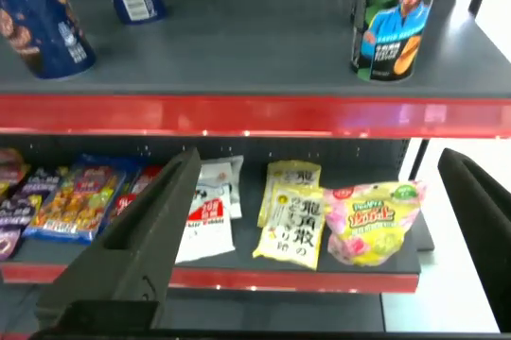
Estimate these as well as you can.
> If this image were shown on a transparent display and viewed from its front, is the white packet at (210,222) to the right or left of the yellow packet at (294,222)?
Left
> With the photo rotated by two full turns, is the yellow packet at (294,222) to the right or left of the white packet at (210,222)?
Right
